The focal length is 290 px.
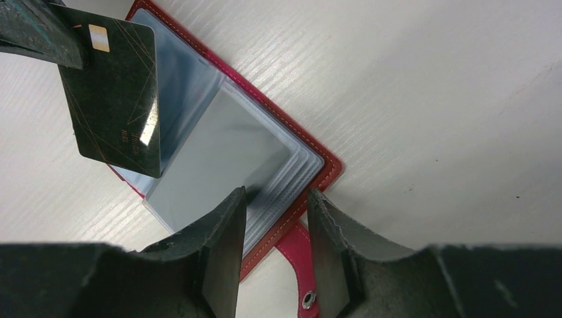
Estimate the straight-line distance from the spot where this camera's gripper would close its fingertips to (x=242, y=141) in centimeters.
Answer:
3.2

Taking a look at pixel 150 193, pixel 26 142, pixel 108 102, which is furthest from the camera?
pixel 26 142

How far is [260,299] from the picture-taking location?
177 millimetres

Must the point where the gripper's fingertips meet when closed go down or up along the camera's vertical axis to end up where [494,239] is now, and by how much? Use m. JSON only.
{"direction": "down", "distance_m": 0.021}

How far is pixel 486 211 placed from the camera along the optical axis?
13.5cm

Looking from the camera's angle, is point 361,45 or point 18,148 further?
point 18,148

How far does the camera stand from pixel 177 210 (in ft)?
0.546

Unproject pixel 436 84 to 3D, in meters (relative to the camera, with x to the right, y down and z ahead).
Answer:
(0.074, -0.036, 0.134)

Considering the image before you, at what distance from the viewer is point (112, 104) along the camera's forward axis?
5.78 inches

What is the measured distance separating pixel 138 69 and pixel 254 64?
0.193ft

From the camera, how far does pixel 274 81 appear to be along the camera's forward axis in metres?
0.156

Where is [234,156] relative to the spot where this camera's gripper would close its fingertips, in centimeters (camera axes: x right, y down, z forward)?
(-2.2, -1.9, 0.2)

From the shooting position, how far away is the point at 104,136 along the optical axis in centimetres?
15.7

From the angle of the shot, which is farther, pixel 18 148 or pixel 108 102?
pixel 18 148

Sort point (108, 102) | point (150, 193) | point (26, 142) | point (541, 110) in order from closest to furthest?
point (541, 110)
point (108, 102)
point (150, 193)
point (26, 142)

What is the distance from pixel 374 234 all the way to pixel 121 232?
0.185 metres

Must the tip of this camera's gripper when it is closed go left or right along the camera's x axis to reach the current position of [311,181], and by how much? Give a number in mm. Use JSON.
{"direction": "right", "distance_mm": 19}

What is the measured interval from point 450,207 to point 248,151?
0.104 metres

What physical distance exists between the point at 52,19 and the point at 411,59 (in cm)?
16.4

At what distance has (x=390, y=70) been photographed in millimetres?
139

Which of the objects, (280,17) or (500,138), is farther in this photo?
(280,17)

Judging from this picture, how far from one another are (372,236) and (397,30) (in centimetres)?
10.3

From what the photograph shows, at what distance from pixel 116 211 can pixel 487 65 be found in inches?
9.26

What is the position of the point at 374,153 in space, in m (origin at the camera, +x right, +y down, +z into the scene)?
(0.048, -0.003, 0.146)

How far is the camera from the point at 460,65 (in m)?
0.131

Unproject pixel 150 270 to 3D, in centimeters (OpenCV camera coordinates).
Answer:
(-2.0, 1.7, 4.4)

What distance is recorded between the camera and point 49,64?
7.94 inches
